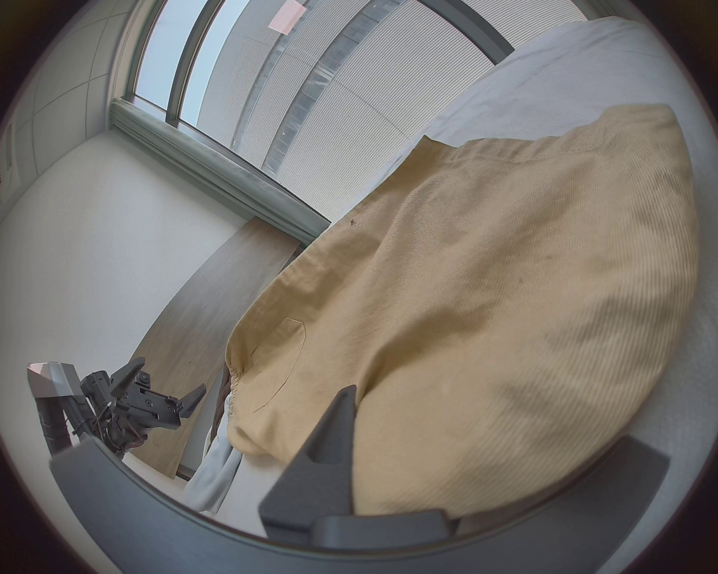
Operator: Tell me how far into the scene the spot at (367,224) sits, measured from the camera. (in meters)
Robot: 0.197 m
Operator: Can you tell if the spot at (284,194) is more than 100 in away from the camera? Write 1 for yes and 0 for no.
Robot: 0
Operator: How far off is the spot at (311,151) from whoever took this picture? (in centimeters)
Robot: 99.8 cm
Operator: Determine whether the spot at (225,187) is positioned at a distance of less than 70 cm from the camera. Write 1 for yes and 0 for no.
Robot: 0
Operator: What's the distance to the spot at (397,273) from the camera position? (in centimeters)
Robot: 11.7 cm
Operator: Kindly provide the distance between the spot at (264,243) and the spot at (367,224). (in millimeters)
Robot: 1182 mm
